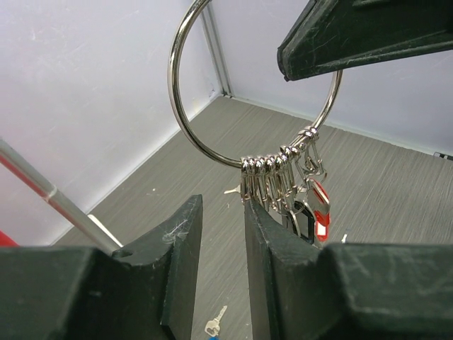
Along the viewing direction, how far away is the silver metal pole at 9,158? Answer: 33.2 centimeters.
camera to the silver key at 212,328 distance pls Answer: 46.0 centimeters.
